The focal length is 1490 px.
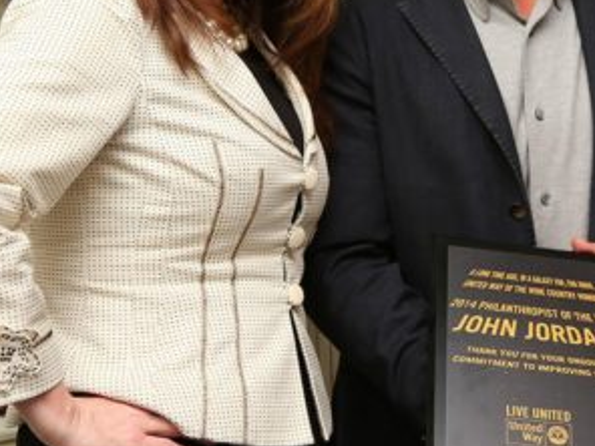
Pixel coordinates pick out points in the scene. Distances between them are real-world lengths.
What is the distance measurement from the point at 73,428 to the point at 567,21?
99 centimetres

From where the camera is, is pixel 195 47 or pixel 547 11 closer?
pixel 195 47

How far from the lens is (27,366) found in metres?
1.59

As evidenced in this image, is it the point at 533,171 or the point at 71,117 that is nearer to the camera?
the point at 71,117

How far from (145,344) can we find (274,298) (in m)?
0.19

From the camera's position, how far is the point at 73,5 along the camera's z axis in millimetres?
1624

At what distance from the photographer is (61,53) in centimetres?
158

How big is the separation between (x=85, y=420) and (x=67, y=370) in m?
0.06

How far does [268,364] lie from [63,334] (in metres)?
0.24

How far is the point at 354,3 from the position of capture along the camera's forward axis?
2.20m

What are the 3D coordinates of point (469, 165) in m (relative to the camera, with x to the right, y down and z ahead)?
(0.24, -0.08, 2.08)

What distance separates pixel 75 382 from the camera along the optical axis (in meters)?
1.68

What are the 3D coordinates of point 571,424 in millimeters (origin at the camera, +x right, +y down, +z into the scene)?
(340, 251, 1841)

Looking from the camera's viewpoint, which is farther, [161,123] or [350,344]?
[350,344]

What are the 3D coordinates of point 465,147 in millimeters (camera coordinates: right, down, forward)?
(235, -106, 2086)

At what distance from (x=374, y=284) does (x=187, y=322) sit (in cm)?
39

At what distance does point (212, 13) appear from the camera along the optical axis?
177cm

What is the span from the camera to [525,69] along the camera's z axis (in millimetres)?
2148

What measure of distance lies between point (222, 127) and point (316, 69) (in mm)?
321

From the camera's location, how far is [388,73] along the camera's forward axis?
2129mm

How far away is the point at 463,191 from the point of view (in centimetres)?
208
